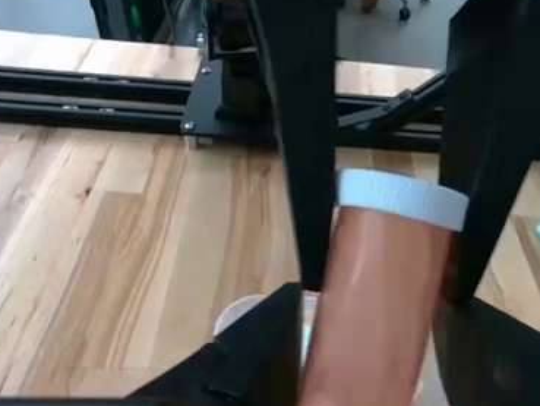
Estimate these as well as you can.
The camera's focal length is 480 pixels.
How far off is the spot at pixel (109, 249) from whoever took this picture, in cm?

40.6 centimetres.

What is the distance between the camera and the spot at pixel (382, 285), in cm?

8.2 centimetres.

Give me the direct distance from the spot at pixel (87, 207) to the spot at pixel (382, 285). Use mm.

400 millimetres.

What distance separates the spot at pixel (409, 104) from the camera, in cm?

46.8 centimetres.

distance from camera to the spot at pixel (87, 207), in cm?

44.0 centimetres.

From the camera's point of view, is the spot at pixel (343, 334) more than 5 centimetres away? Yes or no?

Yes.

